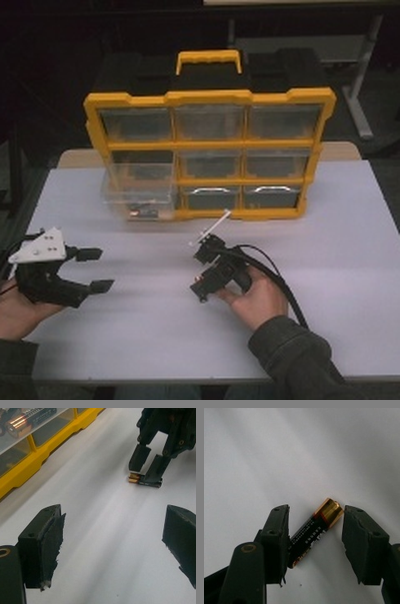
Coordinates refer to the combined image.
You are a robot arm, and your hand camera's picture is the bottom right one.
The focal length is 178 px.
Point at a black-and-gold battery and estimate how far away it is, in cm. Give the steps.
Location: (315, 530)
Edges: (303, 525), (318, 539)
Apparent span = √((318 − 303)² + (539 − 525)²) = 21 px
Real span ≈ 1.2 cm
Distance = focal length × real span / apparent span = 178 × 1.2 / 21 = 10.2 cm
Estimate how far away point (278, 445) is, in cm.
14.0
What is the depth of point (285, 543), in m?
0.081
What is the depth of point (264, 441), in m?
0.143
